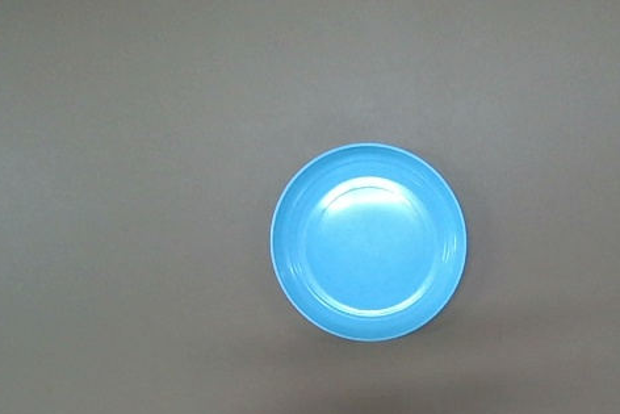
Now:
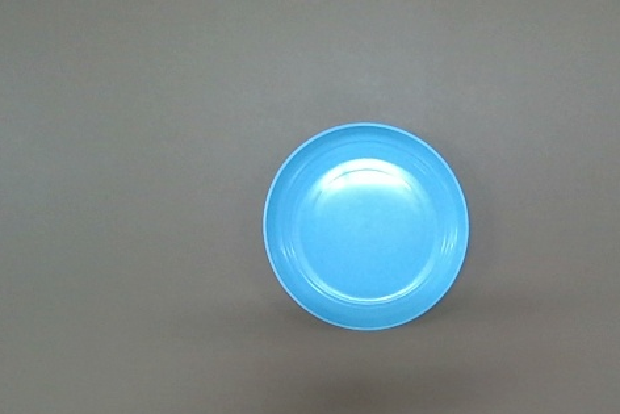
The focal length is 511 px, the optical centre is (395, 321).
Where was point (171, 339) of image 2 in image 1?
[190, 360]
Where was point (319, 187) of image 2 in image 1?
[322, 207]
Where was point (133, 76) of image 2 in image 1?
[144, 117]
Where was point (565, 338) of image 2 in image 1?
[571, 338]
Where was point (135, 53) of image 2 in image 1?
[146, 95]
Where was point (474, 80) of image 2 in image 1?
[463, 96]
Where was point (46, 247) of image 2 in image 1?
[72, 280]
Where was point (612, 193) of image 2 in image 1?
[606, 193]
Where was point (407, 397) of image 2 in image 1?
[419, 405]
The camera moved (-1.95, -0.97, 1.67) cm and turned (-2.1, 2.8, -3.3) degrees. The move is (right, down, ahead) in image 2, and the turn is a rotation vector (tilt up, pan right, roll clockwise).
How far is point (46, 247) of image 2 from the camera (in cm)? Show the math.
Match in image 1: (72, 280)
Lens distortion: small
Corrected for the turn = (72, 280) rotated by (2.1, -2.8, 3.3) degrees = (38, 239)
Parallax in x = 38 - 46 = -8 px, too small to triangulate
Depth: about 50.6 cm
